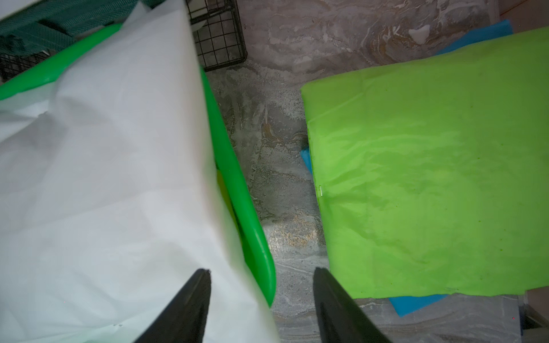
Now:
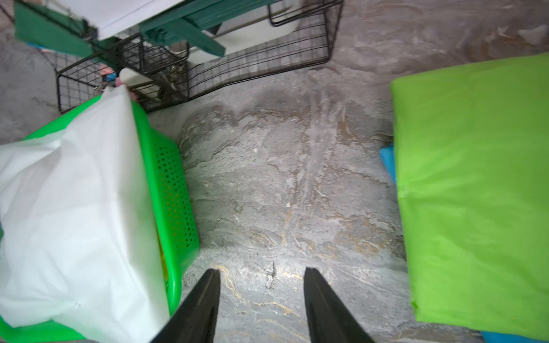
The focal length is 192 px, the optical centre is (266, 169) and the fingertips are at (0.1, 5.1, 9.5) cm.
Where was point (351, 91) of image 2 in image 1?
[271, 92]
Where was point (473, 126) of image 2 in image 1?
[372, 129]
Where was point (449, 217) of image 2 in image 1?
[354, 212]
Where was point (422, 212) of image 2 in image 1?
[335, 209]
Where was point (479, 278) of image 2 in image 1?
[378, 259]
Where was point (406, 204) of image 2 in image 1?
[322, 203]
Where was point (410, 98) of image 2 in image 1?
[318, 104]
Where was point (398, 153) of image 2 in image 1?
[313, 156]
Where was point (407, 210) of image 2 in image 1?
[324, 207]
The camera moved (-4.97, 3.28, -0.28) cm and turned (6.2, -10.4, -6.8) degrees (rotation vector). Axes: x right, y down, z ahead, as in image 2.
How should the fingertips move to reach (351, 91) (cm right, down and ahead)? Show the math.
Same point in image 1: (271, 92)
Lens distortion: small
With the camera's turn undone = (271, 92) rotated by (-6.2, 10.4, 6.8) degrees = (313, 117)
Shift in x = 313 − 351 = -38 px
Pixels from centre = 313 − 266 = 47 px
Depth = (focal length × move right − pixels from centre × move ahead) ÷ shift = (192 × (-4.97) − 47 × (-0.28)) ÷ (-38) = (-954.24 − (-13.16)) ÷ (-38) = -941.08 ÷ (-38) = 24.8 cm
Right of the camera ≈ 11.1 cm
Down from the camera ≈ -9.4 cm
Offset = (right, down, depth) − fingertips = (11.1, -9.4, 24.8) − (0.1, 5.1, 9.5) = (11.0, -14.5, 15.3) cm
Between the fingers? no
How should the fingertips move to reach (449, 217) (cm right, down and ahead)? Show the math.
Same point in image 1: (354, 212)
Lens distortion: small
With the camera's turn undone = (354, 212) rotated by (-6.2, 10.4, 6.8) degrees = (397, 255)
Shift in x = 397 − 449 = -52 px
Pixels from centre = 397 − 266 = 131 px
Depth = (focal length × move right − pixels from centre × move ahead) ÷ shift = (192 × (-4.97) − 131 × (-0.28)) ÷ (-52) = (-954.24 − (-36.68)) ÷ (-52) = -917.56 ÷ (-52) = 17.6 cm
Right of the camera ≈ 16.8 cm
Down from the camera ≈ 4.1 cm
Offset = (right, down, depth) − fingertips = (16.8, 4.1, 17.6) − (0.1, 5.1, 9.5) = (16.7, -1.0, 8.1) cm
Between the fingers? no
